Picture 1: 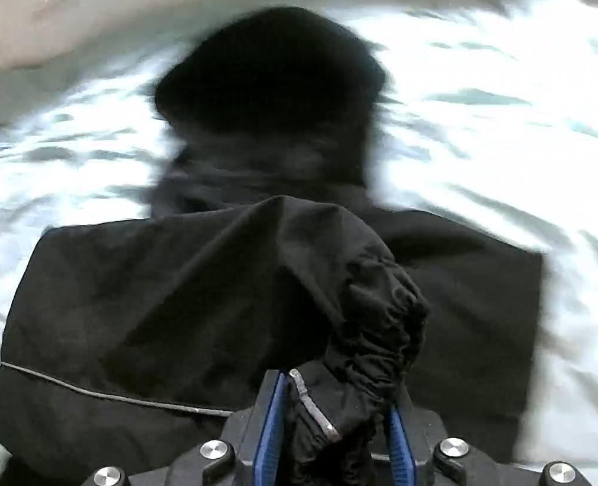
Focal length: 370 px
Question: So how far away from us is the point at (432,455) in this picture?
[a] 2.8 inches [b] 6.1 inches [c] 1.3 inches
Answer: a

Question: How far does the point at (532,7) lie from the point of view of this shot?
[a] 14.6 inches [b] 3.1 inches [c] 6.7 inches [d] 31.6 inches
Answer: a

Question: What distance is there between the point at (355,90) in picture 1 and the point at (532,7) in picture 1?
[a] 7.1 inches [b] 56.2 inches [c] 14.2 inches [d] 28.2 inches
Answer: c

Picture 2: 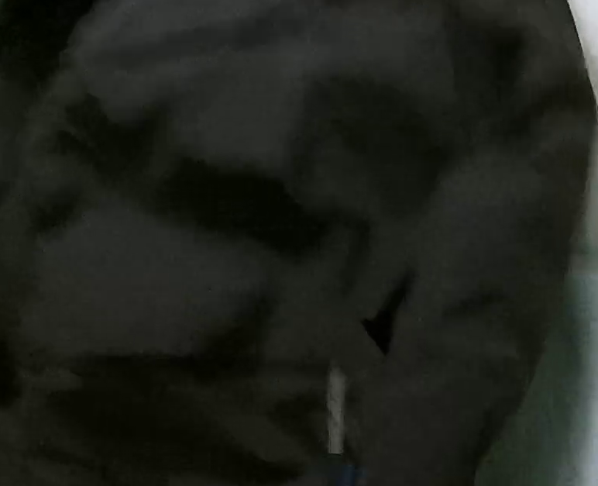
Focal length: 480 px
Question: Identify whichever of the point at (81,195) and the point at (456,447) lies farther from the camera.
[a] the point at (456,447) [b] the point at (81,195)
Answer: b

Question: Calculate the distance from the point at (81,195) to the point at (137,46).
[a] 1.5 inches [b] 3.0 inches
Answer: b

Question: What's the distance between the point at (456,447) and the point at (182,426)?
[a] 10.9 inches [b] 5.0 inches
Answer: b

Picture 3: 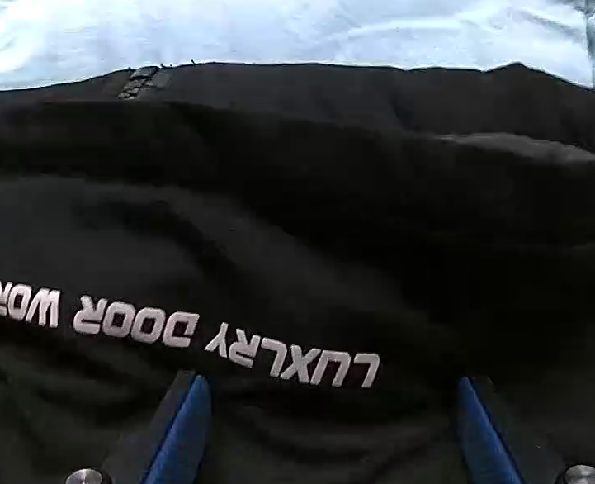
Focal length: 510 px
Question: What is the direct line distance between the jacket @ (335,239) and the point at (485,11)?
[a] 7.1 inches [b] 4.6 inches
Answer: b

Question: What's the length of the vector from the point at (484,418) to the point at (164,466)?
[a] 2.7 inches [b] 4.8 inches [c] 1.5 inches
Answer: a

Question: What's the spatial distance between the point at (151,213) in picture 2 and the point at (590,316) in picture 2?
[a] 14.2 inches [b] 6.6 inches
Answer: b

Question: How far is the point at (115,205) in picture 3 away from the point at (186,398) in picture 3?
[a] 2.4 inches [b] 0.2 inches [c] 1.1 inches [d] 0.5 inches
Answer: a

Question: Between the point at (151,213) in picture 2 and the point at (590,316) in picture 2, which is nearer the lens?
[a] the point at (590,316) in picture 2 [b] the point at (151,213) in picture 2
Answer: a

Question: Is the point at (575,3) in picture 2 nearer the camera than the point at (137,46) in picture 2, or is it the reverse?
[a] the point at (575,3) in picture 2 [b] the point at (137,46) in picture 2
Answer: a

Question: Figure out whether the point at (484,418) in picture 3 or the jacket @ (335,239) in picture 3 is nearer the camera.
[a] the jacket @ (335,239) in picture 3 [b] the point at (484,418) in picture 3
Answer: b

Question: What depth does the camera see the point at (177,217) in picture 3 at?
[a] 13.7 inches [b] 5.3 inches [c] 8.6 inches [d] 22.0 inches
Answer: b

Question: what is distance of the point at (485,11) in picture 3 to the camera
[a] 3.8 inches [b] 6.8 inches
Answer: b

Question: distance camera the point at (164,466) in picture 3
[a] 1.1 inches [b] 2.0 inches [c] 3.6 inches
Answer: c

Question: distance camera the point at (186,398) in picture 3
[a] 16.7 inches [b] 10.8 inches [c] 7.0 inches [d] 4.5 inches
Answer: d

